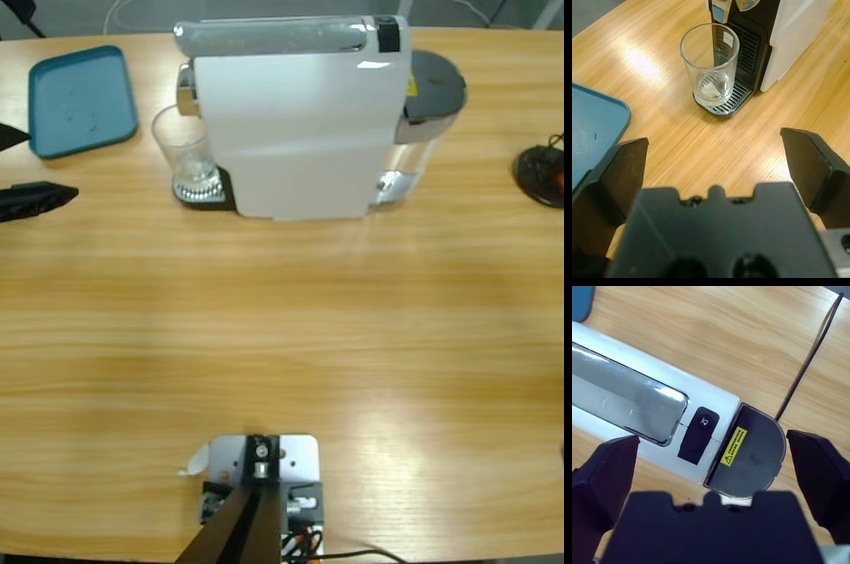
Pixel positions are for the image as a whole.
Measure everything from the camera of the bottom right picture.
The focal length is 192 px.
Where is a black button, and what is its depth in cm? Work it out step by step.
Pixel: (698, 434)
Edges: (687, 460), (709, 410)
Size in the image = √((709 − 687)² + (460 − 410)²) = 55 px
Physical size ≈ 4.7 cm
Depth = focal length × physical size ÷ size in the image = 192 × 4.7 ÷ 55 = 16.4 cm
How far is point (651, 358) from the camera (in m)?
0.183
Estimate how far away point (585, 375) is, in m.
0.163
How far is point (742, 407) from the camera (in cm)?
21.3
